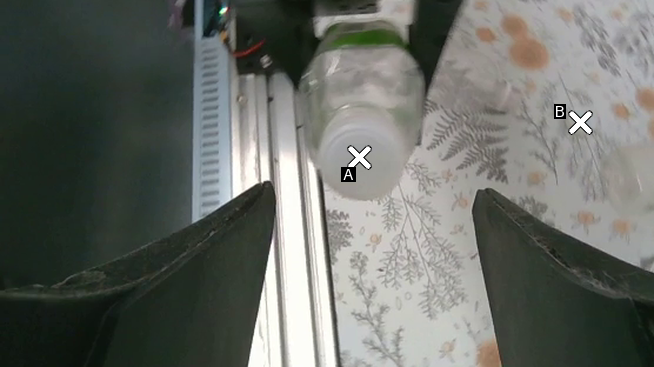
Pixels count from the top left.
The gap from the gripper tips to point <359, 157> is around twenty-three millimetres.
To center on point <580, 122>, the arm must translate right.
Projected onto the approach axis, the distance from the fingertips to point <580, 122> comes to two hundred fifty-nine millimetres.
